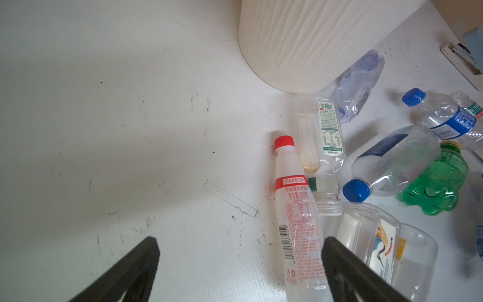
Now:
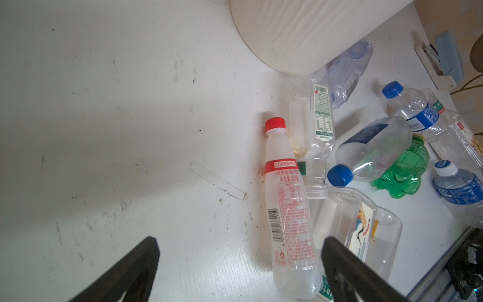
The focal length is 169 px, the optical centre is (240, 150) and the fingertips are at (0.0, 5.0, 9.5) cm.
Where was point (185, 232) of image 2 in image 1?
[200, 247]
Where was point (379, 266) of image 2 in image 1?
[411, 293]
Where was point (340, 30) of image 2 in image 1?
[339, 51]
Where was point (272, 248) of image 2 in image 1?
[285, 266]
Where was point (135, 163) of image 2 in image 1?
[158, 184]
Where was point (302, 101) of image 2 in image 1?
[310, 118]
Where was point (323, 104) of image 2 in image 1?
[329, 120]
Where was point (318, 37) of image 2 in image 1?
[318, 59]
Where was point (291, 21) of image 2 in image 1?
[290, 48]
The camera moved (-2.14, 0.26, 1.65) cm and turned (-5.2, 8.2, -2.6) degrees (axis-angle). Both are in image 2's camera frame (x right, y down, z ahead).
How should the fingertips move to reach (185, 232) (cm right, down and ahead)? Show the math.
In image 1: (200, 247)
Lens distortion: small
Without the rotation = (200, 247) rotated by (5.2, -8.2, 2.6) degrees = (172, 229)
Parallax in x = 172 − 185 = -13 px
Pixels from centre = 172 − 240 = -68 px
Depth = (focal length × move right − pixels from centre × move ahead) / parallax = (169 × (-2.14) − (-68) × 1.65) / (-13) = (-361.66 − (-112.2)) / (-13) = -249.46 / (-13) = 19.2 cm
Right of the camera ≈ -6.3 cm
Down from the camera ≈ 8.7 cm
Offset = (right, down, depth) − fingertips = (-6.3, 8.7, 19.2) − (0.0, 5.0, 9.5) = (-6.3, 3.7, 9.7) cm
Between the fingers? no
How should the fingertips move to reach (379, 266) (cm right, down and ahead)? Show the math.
In image 1: (411, 293)
Lens distortion: small
Without the rotation = (411, 293) rotated by (5.2, -8.2, 2.6) degrees = (354, 260)
Parallax in x = 354 − 379 = -25 px
Pixels from centre = 354 − 240 = 114 px
Depth = (focal length × move right − pixels from centre × move ahead) / parallax = (169 × (-2.14) − 114 × 1.65) / (-25) = (-361.66 − 188.1) / (-25) = -549.76 / (-25) = 22.0 cm
Right of the camera ≈ 18.2 cm
Down from the camera ≈ 14.2 cm
Offset = (right, down, depth) − fingertips = (18.2, 14.2, 22.0) − (0.0, 5.0, 9.5) = (18.2, 9.2, 12.5) cm
Between the fingers? no
